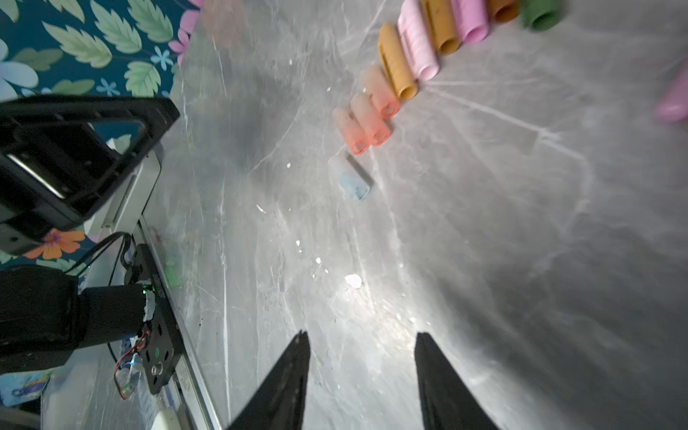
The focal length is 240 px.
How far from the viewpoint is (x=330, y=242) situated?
18.9 centimetres

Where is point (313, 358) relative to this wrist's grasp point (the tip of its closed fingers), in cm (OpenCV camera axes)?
(-3.4, 5.7, 8.7)

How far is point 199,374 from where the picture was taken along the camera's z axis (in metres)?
0.255

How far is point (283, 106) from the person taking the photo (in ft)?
0.800

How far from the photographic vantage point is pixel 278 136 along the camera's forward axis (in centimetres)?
24.3

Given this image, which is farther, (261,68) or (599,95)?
(261,68)

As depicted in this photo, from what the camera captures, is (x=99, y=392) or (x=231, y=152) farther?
(x=99, y=392)

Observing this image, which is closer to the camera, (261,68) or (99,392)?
(261,68)

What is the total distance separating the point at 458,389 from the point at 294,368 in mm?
48

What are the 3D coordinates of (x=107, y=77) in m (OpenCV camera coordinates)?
(-0.448, -0.216, 0.426)

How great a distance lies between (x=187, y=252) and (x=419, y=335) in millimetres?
333

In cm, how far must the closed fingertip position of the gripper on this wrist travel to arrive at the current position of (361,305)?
7.3

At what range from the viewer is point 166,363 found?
27.6cm

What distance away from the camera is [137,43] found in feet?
1.410

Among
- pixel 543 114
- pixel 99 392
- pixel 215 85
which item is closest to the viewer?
pixel 543 114

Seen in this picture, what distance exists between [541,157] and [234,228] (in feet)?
0.892

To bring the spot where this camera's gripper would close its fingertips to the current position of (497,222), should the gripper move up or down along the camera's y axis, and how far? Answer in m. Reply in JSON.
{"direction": "up", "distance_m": 0.043}

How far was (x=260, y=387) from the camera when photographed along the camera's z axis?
0.065 meters

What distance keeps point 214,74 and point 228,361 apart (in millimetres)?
347

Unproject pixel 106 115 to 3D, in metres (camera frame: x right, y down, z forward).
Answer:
(-0.152, -0.052, 0.144)

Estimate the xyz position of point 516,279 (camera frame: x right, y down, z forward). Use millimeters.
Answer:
(79, 34, 122)

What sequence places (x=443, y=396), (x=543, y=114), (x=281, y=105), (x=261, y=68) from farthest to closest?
(x=261, y=68) > (x=281, y=105) > (x=543, y=114) > (x=443, y=396)

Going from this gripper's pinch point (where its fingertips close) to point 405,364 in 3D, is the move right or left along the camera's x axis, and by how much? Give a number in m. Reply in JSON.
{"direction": "right", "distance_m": 0.029}

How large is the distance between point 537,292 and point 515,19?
142 mm

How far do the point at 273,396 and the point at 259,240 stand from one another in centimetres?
18.9

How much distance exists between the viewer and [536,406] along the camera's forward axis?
4.38 inches

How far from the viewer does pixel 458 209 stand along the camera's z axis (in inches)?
5.56
